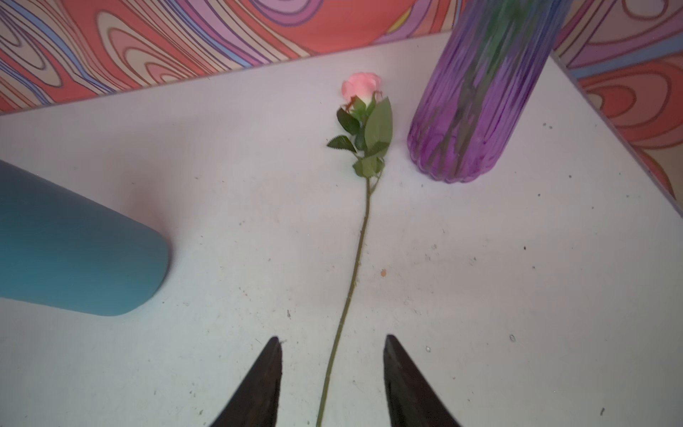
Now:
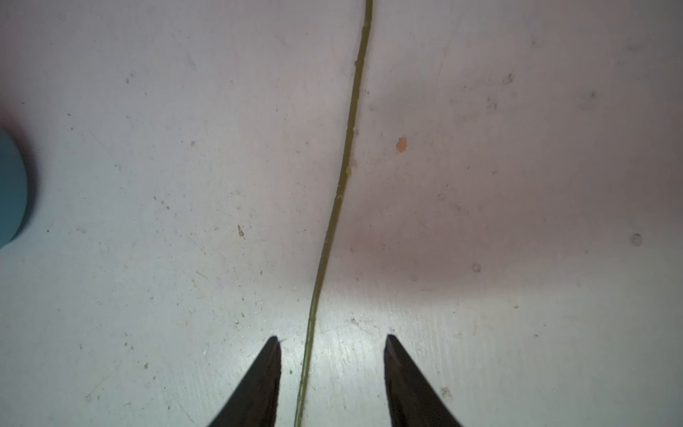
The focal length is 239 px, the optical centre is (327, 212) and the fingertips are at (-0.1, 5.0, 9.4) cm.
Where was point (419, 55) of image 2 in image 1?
[391, 230]
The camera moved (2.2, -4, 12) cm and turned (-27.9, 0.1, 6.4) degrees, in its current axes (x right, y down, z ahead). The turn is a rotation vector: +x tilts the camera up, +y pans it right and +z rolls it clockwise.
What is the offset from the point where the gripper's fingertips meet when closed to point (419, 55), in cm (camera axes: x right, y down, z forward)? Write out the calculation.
Match in image 1: (391, 230)
Lens distortion: small, but non-square pixels can throw off triangulation
Depth by eye ≈ 13.4 cm
Right of the camera ≈ 5.2 cm
Down from the camera ≈ -8.3 cm
From the fingertips = (right, down, depth) - fingertips = (5.2, -8.3, 13.4) - (-0.1, 5.0, 9.4) = (5.3, -13.3, 4.0) cm
Between the fingers? no
